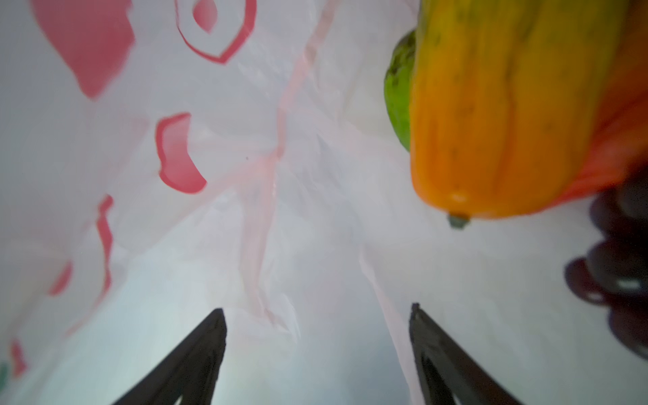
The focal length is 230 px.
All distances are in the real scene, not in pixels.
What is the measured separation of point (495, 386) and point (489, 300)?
0.407 feet

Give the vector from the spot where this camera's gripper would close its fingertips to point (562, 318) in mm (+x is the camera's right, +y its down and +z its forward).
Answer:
(142, 17, 35)

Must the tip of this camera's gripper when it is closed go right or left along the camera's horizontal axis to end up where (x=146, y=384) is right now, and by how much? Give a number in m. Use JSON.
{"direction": "left", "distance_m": 0.042}

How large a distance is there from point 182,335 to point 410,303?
0.23 metres

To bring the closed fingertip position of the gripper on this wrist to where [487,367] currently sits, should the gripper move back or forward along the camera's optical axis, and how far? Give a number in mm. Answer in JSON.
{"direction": "forward", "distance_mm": 49}

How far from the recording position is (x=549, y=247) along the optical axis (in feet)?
0.46

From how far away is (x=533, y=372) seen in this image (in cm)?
13.0

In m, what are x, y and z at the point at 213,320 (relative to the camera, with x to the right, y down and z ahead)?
(-0.038, 0.045, 0.085)

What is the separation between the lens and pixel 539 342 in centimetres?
13.2

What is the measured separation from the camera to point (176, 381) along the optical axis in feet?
0.21

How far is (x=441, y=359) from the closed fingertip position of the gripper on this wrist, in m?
0.05

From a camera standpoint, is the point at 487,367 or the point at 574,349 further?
the point at 487,367

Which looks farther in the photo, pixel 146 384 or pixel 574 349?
pixel 574 349

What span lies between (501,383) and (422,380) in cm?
10.0

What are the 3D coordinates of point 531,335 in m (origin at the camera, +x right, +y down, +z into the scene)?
(0.129, 0.080, 0.135)

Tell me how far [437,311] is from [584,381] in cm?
7.3

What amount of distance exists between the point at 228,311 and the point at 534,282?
25.0cm

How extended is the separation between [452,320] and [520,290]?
4.8 centimetres

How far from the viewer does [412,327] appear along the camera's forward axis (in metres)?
0.09

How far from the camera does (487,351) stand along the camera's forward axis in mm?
146

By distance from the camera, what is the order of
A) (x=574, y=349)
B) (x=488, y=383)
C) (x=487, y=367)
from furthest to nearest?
1. (x=487, y=367)
2. (x=574, y=349)
3. (x=488, y=383)

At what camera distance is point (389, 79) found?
0.405ft

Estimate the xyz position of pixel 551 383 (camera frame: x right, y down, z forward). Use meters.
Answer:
(0.129, 0.098, 0.124)

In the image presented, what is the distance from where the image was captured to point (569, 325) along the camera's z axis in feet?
0.41

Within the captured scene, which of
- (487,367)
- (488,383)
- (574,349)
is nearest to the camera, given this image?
(488,383)

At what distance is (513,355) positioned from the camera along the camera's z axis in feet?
0.45
